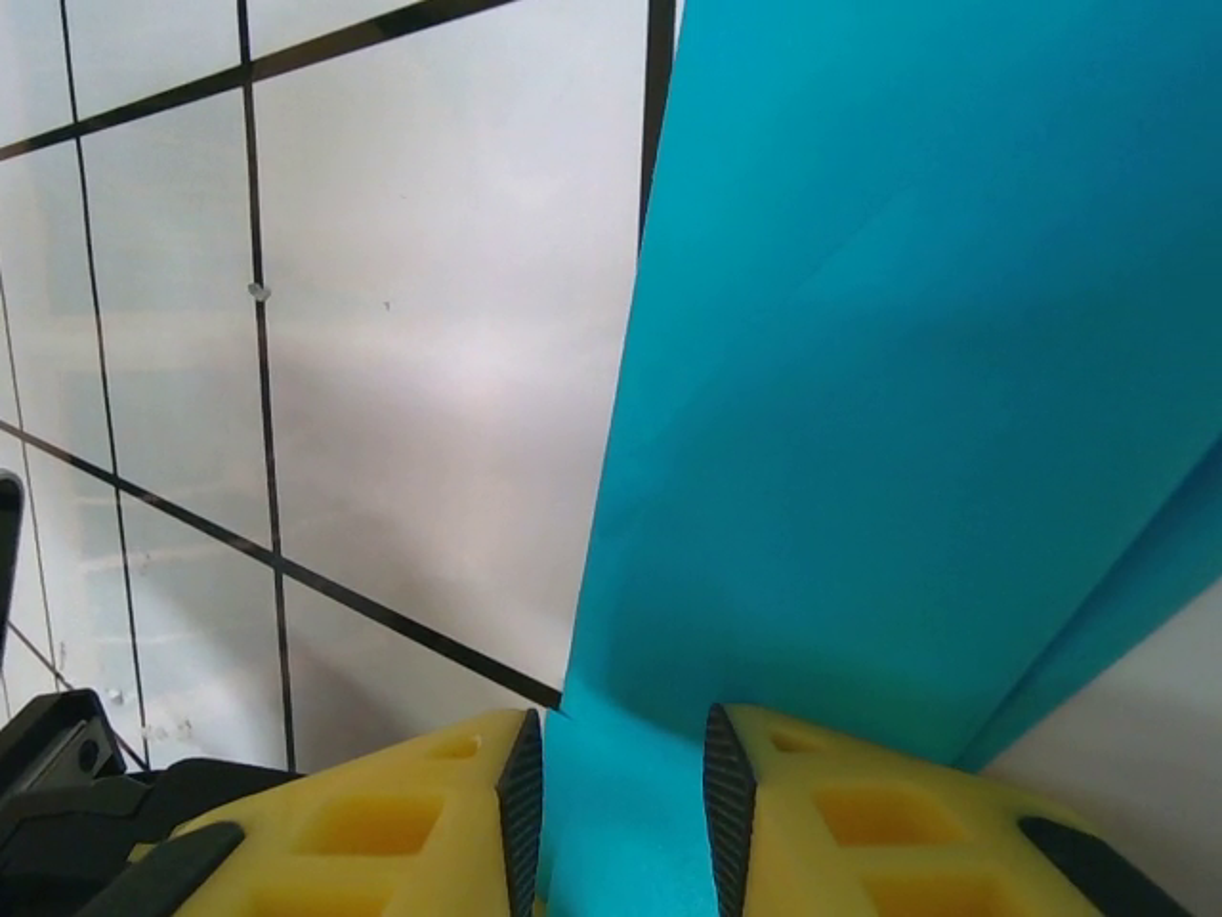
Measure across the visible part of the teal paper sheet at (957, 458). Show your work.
Actual span: about 6.1 cm
Edges: (608, 458), (1201, 458)
Span in pixels = 1201 - 608 = 593 px
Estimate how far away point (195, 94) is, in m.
0.160
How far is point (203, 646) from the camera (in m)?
0.203
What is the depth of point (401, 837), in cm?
7.1
